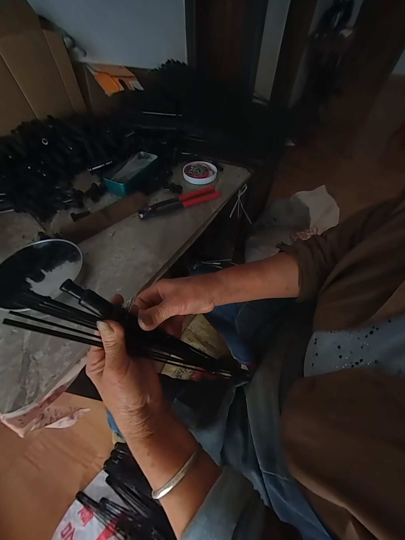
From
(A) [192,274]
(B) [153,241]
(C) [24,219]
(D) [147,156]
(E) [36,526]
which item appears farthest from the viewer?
(A) [192,274]

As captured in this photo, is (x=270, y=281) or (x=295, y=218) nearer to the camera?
(x=270, y=281)

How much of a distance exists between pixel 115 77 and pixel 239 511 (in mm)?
1113

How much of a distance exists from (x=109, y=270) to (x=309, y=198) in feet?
2.63

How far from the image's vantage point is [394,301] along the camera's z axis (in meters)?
0.16

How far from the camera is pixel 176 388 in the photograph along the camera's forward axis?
41.9 cm

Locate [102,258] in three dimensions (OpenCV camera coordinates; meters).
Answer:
(-0.189, -0.022, 0.395)

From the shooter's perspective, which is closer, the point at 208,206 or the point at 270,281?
the point at 270,281

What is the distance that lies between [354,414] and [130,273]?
34.6 cm

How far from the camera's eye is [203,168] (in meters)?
0.57

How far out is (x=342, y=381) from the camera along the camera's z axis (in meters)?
0.19

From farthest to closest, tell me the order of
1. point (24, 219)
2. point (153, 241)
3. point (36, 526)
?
point (36, 526) → point (24, 219) → point (153, 241)

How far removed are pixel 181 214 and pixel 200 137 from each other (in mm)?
364

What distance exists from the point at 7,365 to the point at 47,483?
34.92 inches

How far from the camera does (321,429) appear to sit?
17.6 cm

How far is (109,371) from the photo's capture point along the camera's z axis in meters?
0.21

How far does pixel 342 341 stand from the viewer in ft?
0.70

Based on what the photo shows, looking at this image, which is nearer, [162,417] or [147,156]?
[162,417]

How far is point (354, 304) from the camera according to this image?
0.20m

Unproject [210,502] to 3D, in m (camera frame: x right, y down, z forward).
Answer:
(0.007, 0.204, 0.183)

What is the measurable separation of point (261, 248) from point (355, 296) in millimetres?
894

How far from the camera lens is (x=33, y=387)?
0.27m

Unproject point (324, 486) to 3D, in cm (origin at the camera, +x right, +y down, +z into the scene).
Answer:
(8.3, 14.8, 14.2)
